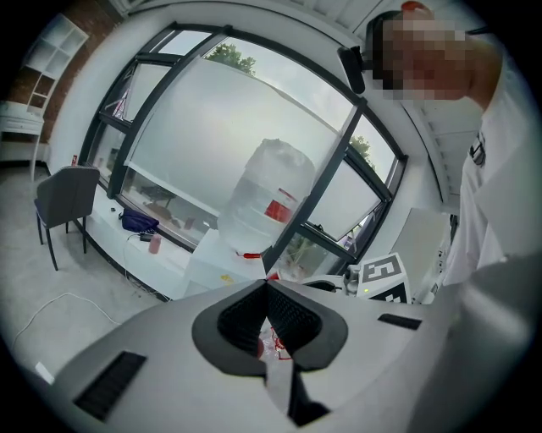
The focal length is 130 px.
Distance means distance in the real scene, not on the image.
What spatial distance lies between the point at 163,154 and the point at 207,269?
1.109 m

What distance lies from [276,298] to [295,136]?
46.83 inches

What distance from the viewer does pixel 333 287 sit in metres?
0.185

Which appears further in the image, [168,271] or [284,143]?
[168,271]

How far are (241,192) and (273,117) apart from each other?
0.922 m

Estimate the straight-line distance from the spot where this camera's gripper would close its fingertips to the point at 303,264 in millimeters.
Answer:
1409

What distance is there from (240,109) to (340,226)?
153.7 centimetres

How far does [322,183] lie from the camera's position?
0.989 meters

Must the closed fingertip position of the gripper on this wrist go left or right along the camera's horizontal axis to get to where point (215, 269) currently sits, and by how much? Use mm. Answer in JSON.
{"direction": "left", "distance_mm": 189}

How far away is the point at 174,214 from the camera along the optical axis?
1037mm

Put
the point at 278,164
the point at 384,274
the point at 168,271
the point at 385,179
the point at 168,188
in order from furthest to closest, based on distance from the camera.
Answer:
the point at 385,179
the point at 168,188
the point at 168,271
the point at 278,164
the point at 384,274

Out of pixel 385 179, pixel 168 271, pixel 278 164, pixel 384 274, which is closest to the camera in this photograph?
pixel 384 274

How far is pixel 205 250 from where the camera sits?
16.54 inches

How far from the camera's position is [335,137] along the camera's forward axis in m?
1.030

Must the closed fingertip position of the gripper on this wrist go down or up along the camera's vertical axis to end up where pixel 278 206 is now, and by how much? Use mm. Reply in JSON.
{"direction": "up", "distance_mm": 88}

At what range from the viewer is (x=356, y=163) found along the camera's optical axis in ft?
3.442

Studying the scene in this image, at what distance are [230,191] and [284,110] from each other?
0.853m

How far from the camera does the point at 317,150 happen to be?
1.031 m

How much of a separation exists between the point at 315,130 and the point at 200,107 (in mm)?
1026

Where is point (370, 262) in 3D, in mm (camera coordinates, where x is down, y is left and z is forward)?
(69, -153, 161)

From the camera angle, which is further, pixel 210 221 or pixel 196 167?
pixel 210 221

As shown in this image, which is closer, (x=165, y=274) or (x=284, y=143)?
(x=284, y=143)

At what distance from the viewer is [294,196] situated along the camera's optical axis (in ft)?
1.425

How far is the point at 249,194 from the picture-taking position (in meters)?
0.402

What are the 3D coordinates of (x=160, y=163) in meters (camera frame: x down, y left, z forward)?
(-0.464, 0.946, 0.851)

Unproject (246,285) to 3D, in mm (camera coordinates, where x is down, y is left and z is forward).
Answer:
(54, 19, 94)

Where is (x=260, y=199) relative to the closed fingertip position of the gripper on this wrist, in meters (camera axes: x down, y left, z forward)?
(-0.111, 0.040, 0.290)
